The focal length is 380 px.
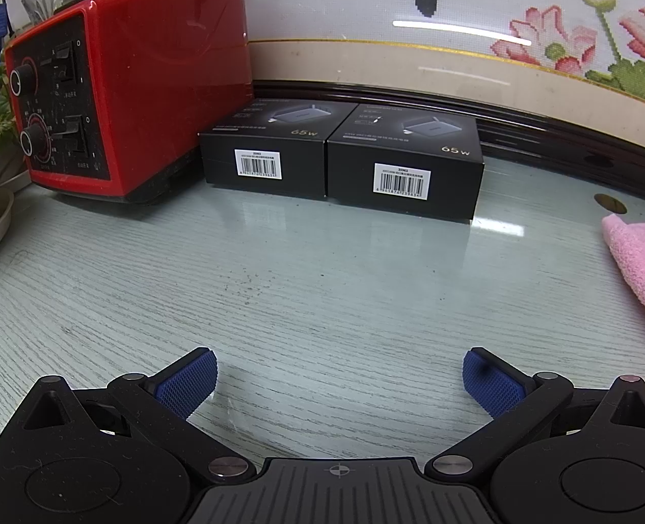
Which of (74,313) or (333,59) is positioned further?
(333,59)

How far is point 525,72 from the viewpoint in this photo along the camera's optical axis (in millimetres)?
285

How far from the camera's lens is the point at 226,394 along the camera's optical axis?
0.151 meters

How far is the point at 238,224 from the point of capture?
0.819ft

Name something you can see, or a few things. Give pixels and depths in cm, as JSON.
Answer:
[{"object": "framed embroidery", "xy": [485, 11], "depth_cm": 27.4}, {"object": "tabletop", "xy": [332, 285], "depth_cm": 20.1}, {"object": "red blender", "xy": [128, 87], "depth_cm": 20.4}]

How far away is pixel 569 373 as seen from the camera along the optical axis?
0.146 meters

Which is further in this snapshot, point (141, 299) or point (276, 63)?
point (276, 63)

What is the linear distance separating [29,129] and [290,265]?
0.252 metres

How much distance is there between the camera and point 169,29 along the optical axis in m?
0.215

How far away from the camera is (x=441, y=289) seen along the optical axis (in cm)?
19.6

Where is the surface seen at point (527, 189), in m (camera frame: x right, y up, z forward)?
(0.172, 0.062, 0.284)

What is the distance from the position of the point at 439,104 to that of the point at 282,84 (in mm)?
165

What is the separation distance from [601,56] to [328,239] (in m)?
0.312

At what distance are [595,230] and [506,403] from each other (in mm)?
214

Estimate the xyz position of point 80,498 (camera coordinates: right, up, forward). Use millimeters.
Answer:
(-41, -38, 44)

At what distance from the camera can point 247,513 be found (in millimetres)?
48

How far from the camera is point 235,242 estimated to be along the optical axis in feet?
0.770

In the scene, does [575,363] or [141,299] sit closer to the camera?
[575,363]
